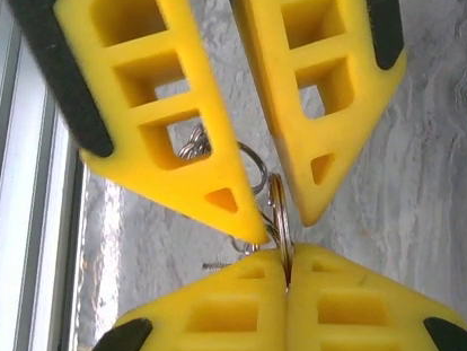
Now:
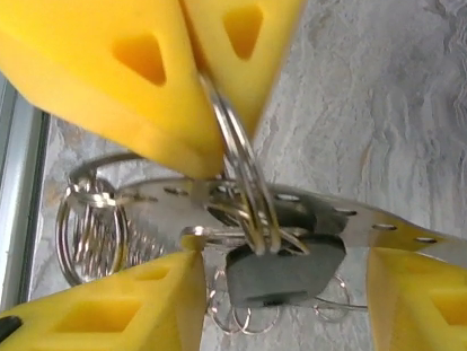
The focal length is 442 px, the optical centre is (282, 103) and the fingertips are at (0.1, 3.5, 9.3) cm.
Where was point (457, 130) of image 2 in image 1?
[454, 113]
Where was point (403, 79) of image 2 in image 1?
[411, 60]
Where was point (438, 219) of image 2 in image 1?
[424, 191]
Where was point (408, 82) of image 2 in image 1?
[416, 64]
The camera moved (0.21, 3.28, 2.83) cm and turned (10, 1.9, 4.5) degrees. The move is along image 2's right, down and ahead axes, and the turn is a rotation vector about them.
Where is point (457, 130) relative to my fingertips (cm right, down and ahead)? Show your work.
Match in image 1: (454, 113)
Lens distortion: small
Without the rotation = (454, 113) rotated by (-10, -1.9, -4.5) degrees = (443, 177)
Shift in y = 177 - 130 = 47 px
Pixels from centre = 177 - 103 = 74 px
Depth = (focal length × move down - pixels from centre × move ahead) / shift = (442 × 3.28 - 74 × 2.83) / 47 = (1449.76 - 209.42) / 47 = 1240.34 / 47 = 26.4 cm
Right of the camera = (x - centre x) × depth / focal length = (457 - 282) × 26.4 / 442 = 10.5 cm
Down from the camera = (y - centre y) × depth / focal length = (130 - 103) × 26.4 / 442 = 1.6 cm
From the fingertips = (right, down, depth) - fingertips = (10.5, 1.6, 26.4) - (0.1, 3.5, 9.3) = (10.4, -1.9, 17.1) cm
Would closing now pinch that exact spot? no
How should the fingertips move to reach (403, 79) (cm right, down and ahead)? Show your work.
Match in image 1: (411, 60)
Lens distortion: small
Without the rotation = (411, 60) rotated by (-10, -1.9, -4.5) degrees = (394, 128)
Shift in y = 128 - 79 = 49 px
Pixels from centre = 128 - 103 = 25 px
Depth = (focal length × move down - pixels from centre × move ahead) / shift = (442 × 3.28 - 25 × 2.83) / 49 = (1449.76 - 70.75) / 49 = 1379.01 / 49 = 28.1 cm
Right of the camera = (x - centre x) × depth / focal length = (403 - 282) × 28.1 / 442 = 7.7 cm
Down from the camera = (y - centre y) × depth / focal length = (79 - 103) × 28.1 / 442 = -1.5 cm
From the fingertips = (right, down, depth) - fingertips = (7.7, -1.5, 28.1) - (0.1, 3.5, 9.3) = (7.6, -5.0, 18.8) cm
Would closing now pinch that exact spot? no
